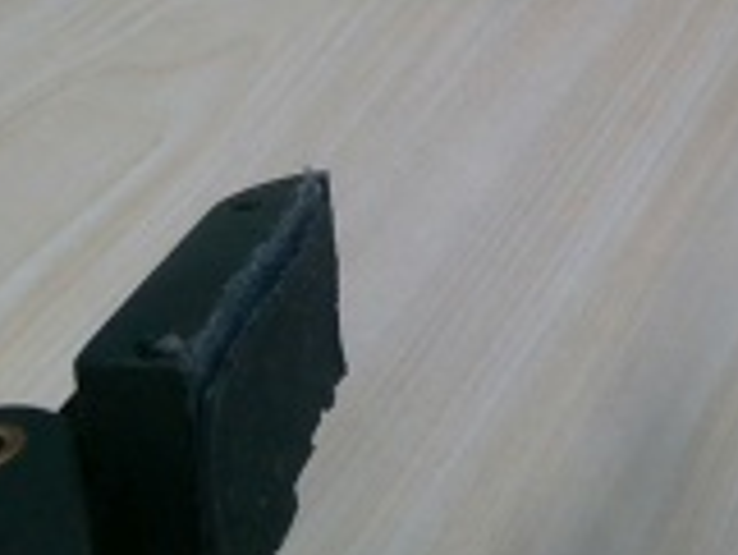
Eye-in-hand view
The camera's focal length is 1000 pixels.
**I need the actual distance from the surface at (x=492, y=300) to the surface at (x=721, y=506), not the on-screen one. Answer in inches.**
about 2.2 inches

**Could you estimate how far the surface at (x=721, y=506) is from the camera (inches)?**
about 6.6 inches

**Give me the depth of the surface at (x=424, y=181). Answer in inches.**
about 8.2 inches

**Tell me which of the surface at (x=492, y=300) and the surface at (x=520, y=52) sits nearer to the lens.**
the surface at (x=492, y=300)

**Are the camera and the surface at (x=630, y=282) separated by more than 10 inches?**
no

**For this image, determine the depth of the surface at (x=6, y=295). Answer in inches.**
about 7.8 inches

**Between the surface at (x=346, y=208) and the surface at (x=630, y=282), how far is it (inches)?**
about 2.3 inches

